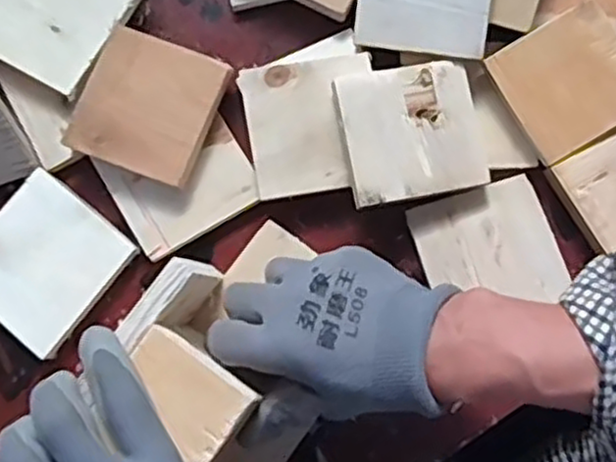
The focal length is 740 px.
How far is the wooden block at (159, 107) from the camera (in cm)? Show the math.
Edge pixels: (172, 43), (122, 168)
Real size ≈ 9.1 cm
Apparent size = √((172 - 122)² + (168 - 43)²) = 135 px
Depth = focal length × real size / apparent size = 740 × 9.1 / 135 = 49.9 cm
